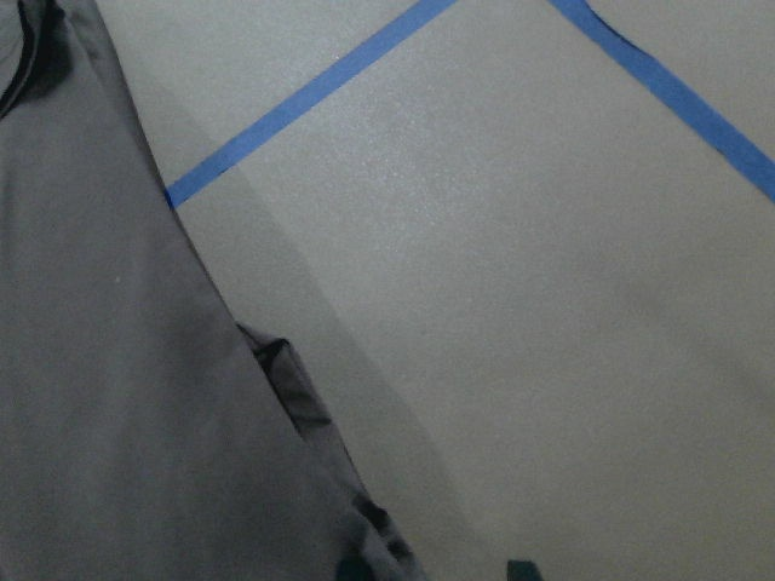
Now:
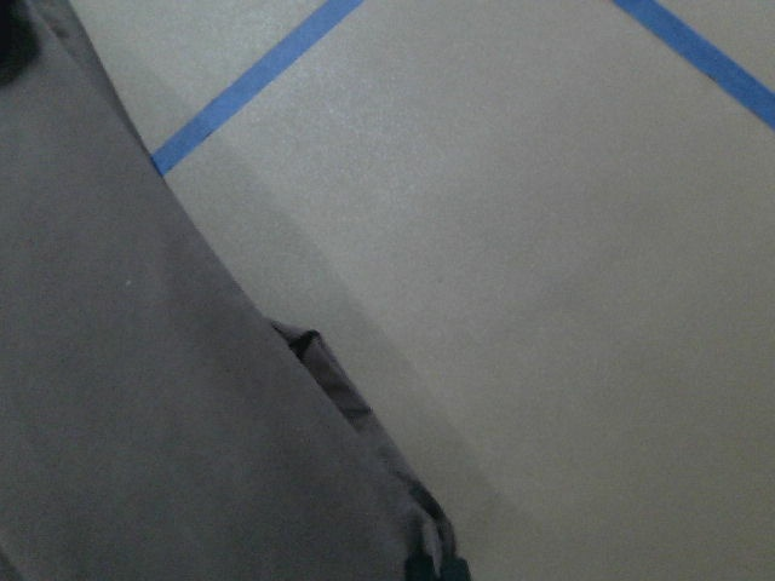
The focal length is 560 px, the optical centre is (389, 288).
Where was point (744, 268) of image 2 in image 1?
[736, 351]
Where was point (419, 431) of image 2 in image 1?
[384, 482]
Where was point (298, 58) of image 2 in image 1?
[315, 105]
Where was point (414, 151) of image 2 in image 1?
[413, 203]
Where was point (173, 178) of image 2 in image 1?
[185, 209]
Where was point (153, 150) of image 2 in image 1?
[170, 180]
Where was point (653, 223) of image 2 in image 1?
[644, 295]
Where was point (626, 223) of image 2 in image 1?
[617, 293]
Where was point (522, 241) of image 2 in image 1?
[509, 301]
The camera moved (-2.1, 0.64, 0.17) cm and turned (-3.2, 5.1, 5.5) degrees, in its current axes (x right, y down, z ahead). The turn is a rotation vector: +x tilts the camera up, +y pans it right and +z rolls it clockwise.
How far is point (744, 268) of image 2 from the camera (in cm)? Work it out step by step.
Same point in image 1: (736, 351)
Lens distortion: small
Corrected for the turn = (736, 351) rotated by (3.2, -5.1, -5.5) degrees = (672, 288)
Shift in x = 672 − 744 = -72 px
Pixels from centre = 672 − 389 = 283 px
Depth = (focal length × move right − pixels from centre × move ahead) / shift = (560 × (-2.1) − 283 × 0.17) / (-72) = (-1176 − 48.11) / (-72) = -1224.11 / (-72) = 17.0 cm
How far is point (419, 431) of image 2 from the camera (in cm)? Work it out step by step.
Same point in image 1: (384, 482)
Lens distortion: small
Corrected for the turn = (384, 482) rotated by (3.2, -5.1, -5.5) degrees = (351, 450)
Shift in x = 351 − 419 = -68 px
Pixels from centre = 351 − 389 = -38 px
Depth = (focal length × move right − pixels from centre × move ahead) / shift = (560 × (-2.1) − (-38) × 0.17) / (-68) = (-1176 − (-6.46)) / (-68) = -1169.54 / (-68) = 17.2 cm
